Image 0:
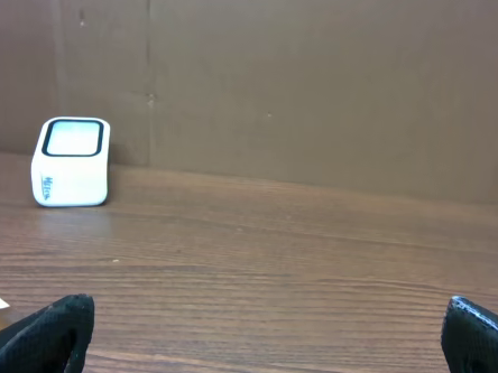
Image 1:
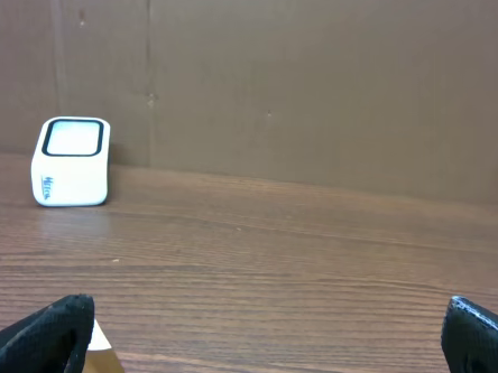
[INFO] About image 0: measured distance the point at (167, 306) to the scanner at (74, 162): 25 cm.
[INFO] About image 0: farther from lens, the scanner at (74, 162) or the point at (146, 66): The point at (146, 66).
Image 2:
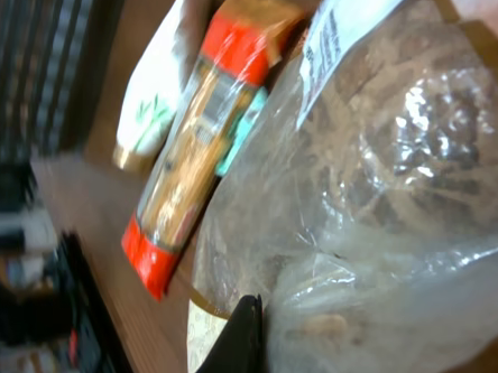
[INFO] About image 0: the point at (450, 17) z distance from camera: 54 cm.
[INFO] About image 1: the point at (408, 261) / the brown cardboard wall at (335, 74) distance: 31 cm.
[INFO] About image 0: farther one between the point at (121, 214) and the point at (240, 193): The point at (240, 193).
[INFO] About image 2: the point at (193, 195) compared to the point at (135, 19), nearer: The point at (193, 195).
